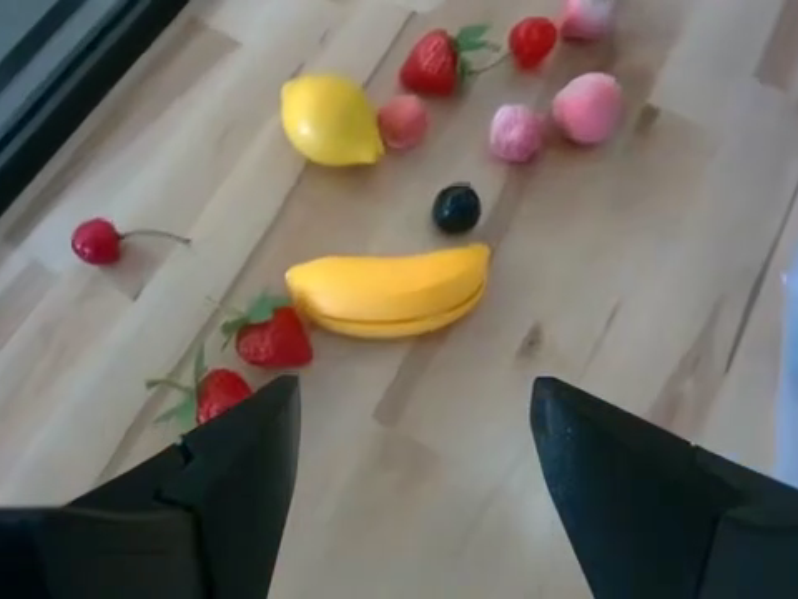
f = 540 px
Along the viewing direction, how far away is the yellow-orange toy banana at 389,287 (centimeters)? approx. 23.4cm
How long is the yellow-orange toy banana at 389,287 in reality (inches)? approx. 3.5in
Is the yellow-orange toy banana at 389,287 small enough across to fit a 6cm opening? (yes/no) yes
